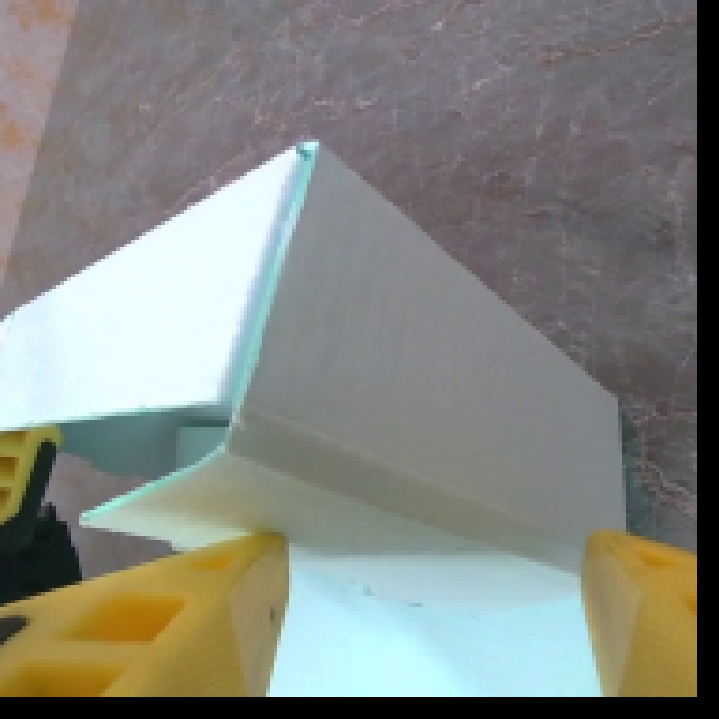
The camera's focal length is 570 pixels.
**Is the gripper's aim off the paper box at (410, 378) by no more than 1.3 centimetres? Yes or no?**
No

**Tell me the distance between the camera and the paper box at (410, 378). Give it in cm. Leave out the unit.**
8.3

